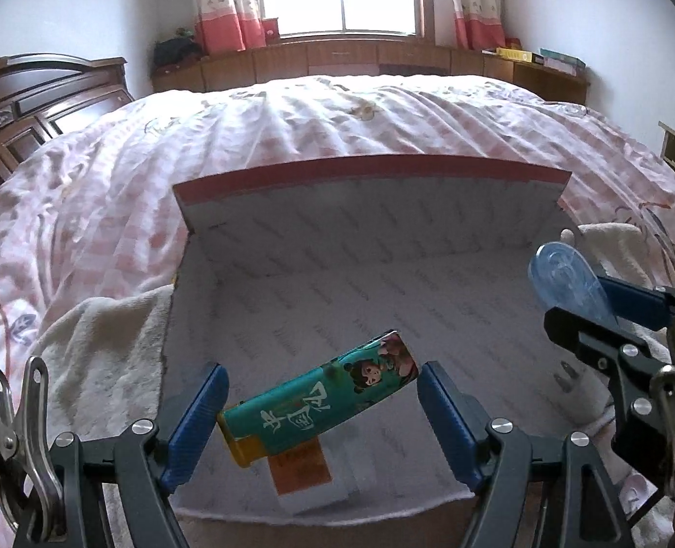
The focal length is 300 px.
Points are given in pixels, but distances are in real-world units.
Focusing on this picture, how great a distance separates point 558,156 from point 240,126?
1.590 ft

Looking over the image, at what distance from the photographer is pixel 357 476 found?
100 millimetres

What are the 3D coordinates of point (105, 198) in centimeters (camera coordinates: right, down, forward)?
(-35.4, -12.2, 34.6)

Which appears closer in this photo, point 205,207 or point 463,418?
point 463,418

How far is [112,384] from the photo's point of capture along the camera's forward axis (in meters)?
0.161

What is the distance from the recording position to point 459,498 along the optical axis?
11.6 cm

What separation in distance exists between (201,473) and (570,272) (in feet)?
0.733

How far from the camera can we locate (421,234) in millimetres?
208

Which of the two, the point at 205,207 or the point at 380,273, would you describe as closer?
the point at 205,207

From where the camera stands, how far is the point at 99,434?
131 mm

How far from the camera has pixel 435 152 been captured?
331 mm

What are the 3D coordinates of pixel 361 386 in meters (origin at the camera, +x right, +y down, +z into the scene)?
(0.009, 0.041, 0.104)

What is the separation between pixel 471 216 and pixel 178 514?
0.273 meters

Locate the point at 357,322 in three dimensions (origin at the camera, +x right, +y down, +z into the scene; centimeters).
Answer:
(1.3, 3.1, 19.2)

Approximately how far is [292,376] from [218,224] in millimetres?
104

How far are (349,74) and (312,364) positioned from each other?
2.266 m

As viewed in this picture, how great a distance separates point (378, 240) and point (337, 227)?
0.033m

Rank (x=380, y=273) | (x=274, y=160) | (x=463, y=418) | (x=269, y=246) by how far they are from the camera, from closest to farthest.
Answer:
1. (x=463, y=418)
2. (x=269, y=246)
3. (x=380, y=273)
4. (x=274, y=160)

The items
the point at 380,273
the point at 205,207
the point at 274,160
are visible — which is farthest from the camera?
the point at 274,160

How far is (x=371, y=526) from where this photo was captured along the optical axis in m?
0.113

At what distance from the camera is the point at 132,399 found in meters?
0.155

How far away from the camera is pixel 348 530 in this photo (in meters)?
0.112

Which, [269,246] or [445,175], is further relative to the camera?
[269,246]
